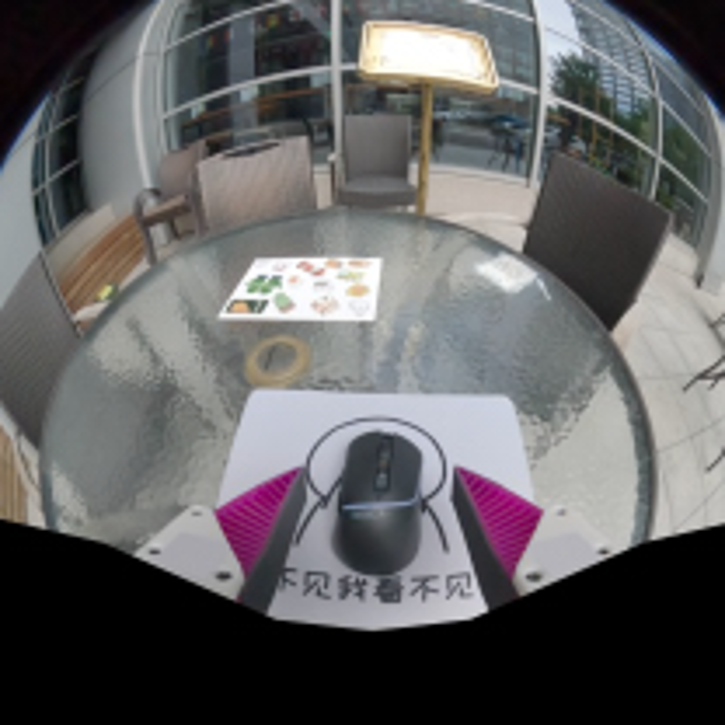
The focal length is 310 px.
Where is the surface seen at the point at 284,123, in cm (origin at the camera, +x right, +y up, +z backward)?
(-74.7, 217.4, -207.2)

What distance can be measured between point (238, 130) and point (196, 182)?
3.023 ft

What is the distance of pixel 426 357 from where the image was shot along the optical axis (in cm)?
32.7

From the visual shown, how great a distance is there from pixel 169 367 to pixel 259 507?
30.0 cm

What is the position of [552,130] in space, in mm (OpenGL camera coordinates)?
(1719, 2118, -1707)

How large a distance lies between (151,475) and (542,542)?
0.320 metres

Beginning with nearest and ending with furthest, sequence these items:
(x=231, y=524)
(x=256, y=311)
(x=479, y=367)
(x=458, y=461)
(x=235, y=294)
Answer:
(x=231, y=524)
(x=458, y=461)
(x=479, y=367)
(x=256, y=311)
(x=235, y=294)

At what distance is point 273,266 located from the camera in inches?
18.46

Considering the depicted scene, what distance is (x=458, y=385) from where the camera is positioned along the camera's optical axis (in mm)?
300

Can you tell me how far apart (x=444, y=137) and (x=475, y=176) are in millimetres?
467

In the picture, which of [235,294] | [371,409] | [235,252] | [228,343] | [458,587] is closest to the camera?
[458,587]

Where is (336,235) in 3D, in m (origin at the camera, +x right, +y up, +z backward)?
(-0.050, 0.237, -0.536)

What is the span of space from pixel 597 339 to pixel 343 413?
361 millimetres

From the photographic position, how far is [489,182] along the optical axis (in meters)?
2.197

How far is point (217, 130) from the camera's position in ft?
6.832

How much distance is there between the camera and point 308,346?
34.4 centimetres

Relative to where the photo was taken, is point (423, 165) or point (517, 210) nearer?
point (423, 165)

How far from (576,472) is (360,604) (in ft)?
0.734

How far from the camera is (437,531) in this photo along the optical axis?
8.04 inches

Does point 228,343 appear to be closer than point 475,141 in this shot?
Yes

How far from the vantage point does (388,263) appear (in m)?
0.461

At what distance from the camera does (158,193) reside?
1996 mm
